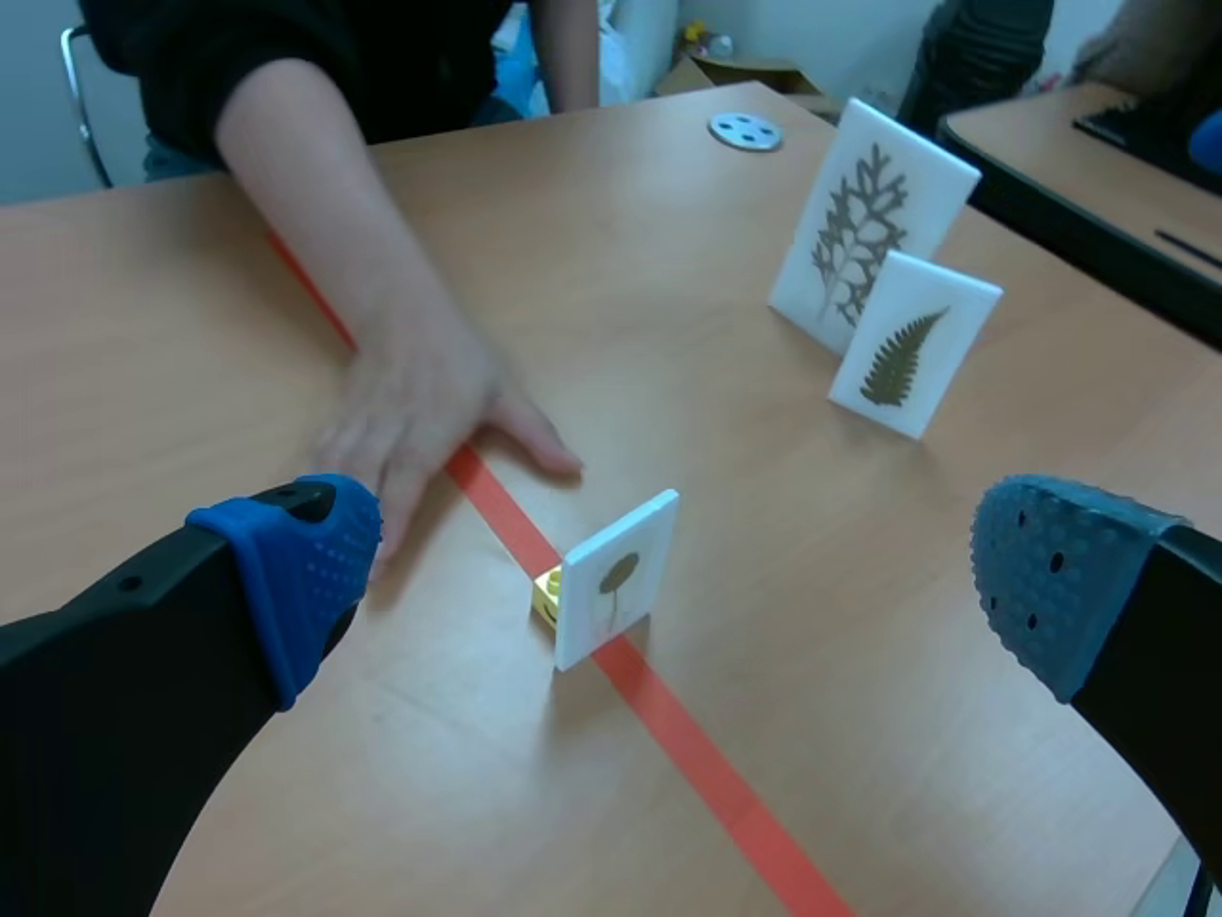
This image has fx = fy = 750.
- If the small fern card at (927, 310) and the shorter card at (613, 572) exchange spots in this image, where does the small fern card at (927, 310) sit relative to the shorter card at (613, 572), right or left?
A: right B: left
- B
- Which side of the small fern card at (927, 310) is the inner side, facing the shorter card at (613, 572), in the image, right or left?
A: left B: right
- A
